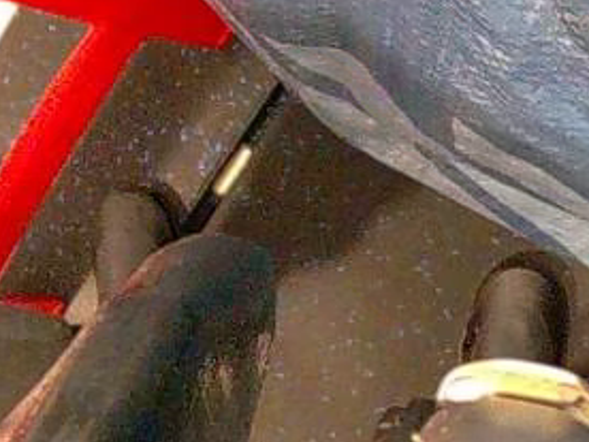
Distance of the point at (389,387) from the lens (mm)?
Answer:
Around 644 millimetres.
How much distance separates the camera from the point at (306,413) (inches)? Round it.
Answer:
26 inches or so.
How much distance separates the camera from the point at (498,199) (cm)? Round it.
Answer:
32 centimetres from the camera.
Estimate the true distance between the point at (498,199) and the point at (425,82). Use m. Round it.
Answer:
About 0.10 metres, straight-line.
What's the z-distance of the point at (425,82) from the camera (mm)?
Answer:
228 millimetres.
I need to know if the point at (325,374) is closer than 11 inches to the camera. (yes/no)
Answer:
no
